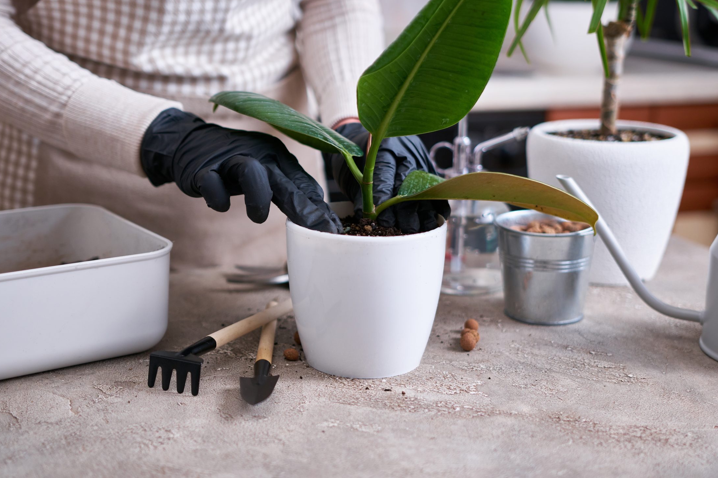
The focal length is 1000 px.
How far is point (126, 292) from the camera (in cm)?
86.8
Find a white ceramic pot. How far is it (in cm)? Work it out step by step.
Location: (364, 300)
Edges: (291, 298), (438, 300)
Span in the image = √((438 − 291)² + (300 − 298)²) = 147 px
True span ≈ 12.4 cm
Distance from the camera = focal length × true span ÷ span in the image = 1000 × 12.4 ÷ 147 = 84.4 cm
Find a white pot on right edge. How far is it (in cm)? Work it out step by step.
Location: (619, 186)
Edges: (558, 121), (667, 240)
Span in the image = √((667 − 558)² + (240 − 121)²) = 161 px
True span ≈ 17.5 cm
Distance from the camera = focal length × true span ÷ span in the image = 1000 × 17.5 ÷ 161 = 108.7 cm
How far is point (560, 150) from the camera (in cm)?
109.3
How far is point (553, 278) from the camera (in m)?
0.97
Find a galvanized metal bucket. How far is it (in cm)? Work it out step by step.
Location: (543, 270)
Edges: (522, 210), (562, 324)
Span in the image = √((562 − 522)² + (324 − 210)²) = 121 px
True span ≈ 11.8 cm
Distance from the camera = focal length × true span ÷ span in the image = 1000 × 11.8 ÷ 121 = 97.5 cm
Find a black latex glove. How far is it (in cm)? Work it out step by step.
Location: (232, 170)
Edges: (145, 134), (339, 220)
Span in the image = √((339 − 145)² + (220 − 134)²) = 212 px
True span ≈ 19.5 cm
Distance from the camera = focal length × true span ÷ span in the image = 1000 × 19.5 ÷ 212 = 92.0 cm
